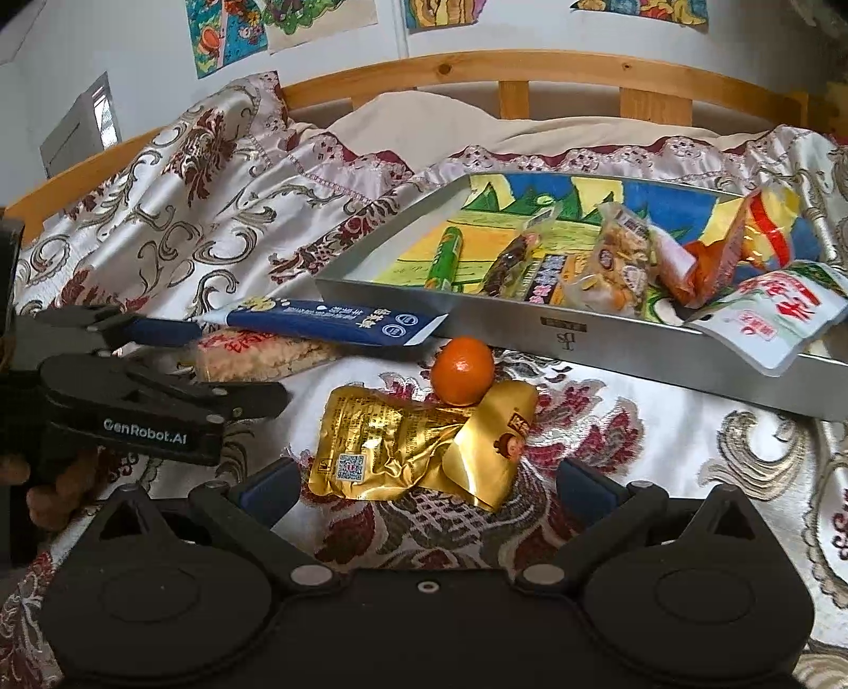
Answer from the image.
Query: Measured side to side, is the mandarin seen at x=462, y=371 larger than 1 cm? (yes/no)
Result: yes
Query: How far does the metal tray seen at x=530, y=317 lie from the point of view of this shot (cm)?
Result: approximately 19.3 cm
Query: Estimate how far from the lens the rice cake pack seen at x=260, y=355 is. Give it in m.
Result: approximately 0.213 m
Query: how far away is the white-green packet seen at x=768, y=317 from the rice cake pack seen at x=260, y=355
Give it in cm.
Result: approximately 26.0 cm
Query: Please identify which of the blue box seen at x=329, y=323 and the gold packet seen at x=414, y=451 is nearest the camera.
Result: the gold packet
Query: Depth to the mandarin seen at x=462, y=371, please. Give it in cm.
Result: approximately 18.3 cm
